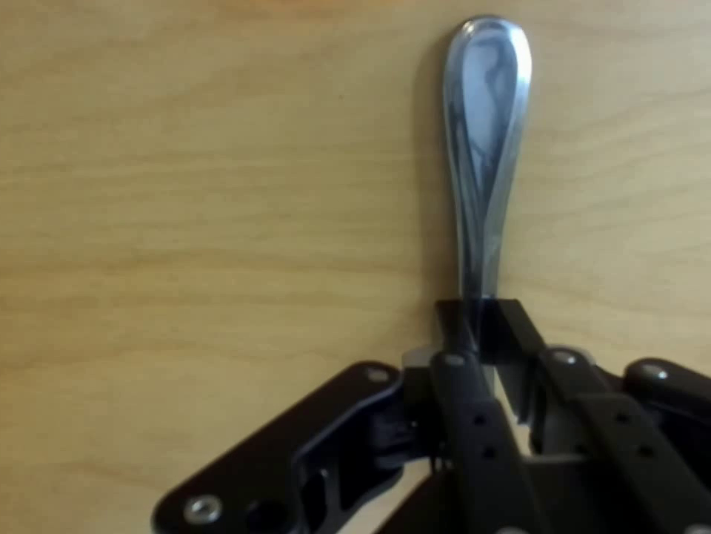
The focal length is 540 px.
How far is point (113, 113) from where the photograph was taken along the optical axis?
0.155m

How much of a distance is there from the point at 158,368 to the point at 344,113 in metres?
0.097

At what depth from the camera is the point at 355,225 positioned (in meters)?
0.165

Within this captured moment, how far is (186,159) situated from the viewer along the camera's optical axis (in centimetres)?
15.9

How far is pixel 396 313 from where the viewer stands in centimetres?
17.2

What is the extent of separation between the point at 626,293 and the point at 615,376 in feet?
0.190

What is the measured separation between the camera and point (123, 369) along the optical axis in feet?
0.568

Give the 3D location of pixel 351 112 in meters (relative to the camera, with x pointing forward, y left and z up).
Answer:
(0.157, 0.001, 0.045)

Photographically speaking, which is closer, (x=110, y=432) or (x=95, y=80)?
(x=95, y=80)

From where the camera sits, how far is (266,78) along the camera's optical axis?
0.154 m

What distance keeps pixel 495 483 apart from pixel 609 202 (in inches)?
4.64

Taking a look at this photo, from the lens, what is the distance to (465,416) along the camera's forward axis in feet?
0.320

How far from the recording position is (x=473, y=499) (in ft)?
0.246

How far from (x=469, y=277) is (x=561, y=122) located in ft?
0.176

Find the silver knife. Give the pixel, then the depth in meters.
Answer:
[483, 182], 0.156 meters

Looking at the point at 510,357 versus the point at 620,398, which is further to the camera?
the point at 510,357

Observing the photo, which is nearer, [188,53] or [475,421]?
[475,421]

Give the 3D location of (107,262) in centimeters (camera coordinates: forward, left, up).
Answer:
(16.5, 7.3, 0.1)
